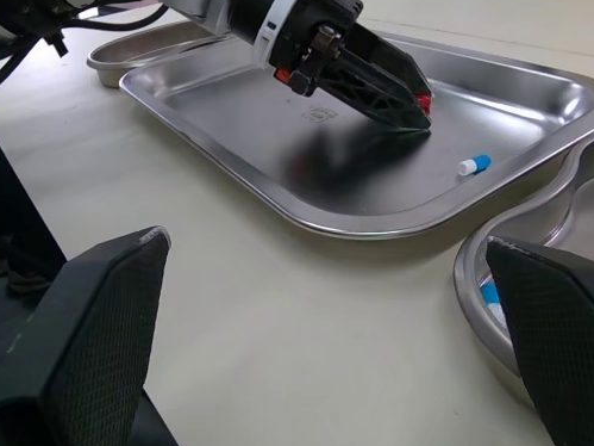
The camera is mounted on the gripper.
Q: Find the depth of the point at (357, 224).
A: Estimated at 7.2 in.
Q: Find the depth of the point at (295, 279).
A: Estimated at 7.8 in.
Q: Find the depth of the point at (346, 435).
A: Estimated at 5.6 in.
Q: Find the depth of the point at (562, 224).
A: Estimated at 7.8 in.
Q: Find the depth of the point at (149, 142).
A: Estimated at 12.8 in.
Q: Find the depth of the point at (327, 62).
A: Estimated at 10.6 in.
